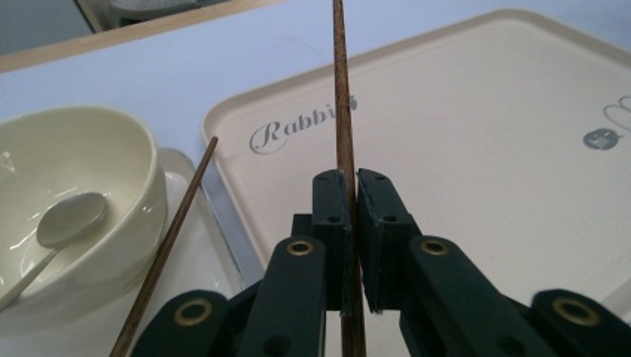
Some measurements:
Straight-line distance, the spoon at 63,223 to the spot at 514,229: 27 cm.
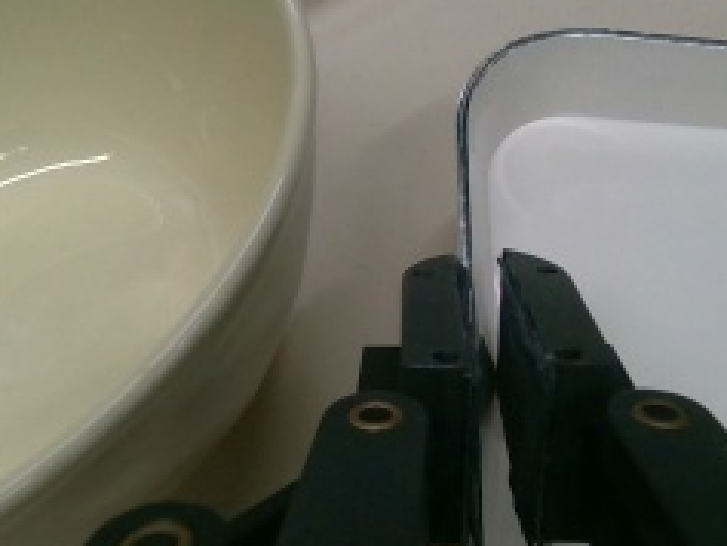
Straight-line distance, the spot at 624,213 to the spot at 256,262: 9 cm.
